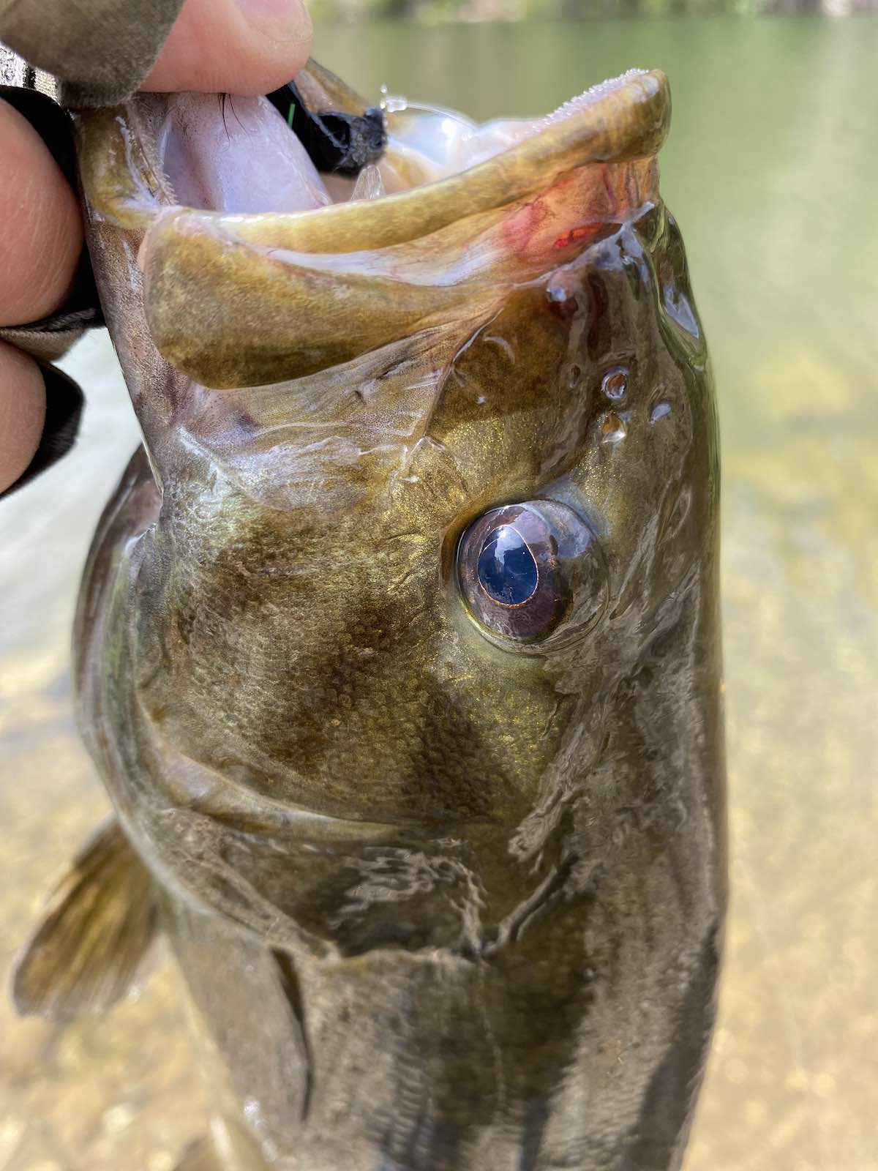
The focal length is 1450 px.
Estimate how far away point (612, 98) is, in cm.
13.9
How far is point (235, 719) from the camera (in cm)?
16.8
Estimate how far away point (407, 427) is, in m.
0.15
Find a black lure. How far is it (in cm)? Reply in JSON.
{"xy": [333, 134], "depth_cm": 17.0}
